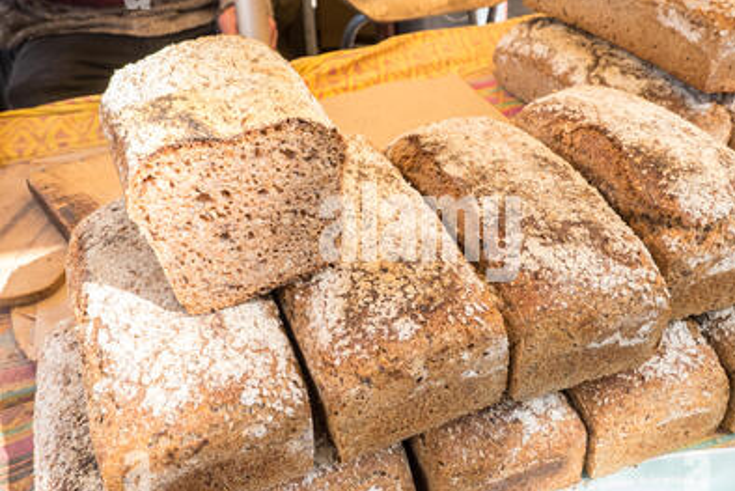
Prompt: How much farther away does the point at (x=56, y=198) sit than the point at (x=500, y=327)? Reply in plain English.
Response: In this image, the point at (x=56, y=198) is behind the point at (x=500, y=327) by roughly 11.1 inches.

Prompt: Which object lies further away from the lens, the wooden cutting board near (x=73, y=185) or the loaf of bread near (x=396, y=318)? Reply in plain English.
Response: Between the wooden cutting board near (x=73, y=185) and the loaf of bread near (x=396, y=318), the object deeper in the scene is the wooden cutting board.

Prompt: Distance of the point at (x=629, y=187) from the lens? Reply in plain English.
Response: The depth of the point at (x=629, y=187) is 33.5 inches.

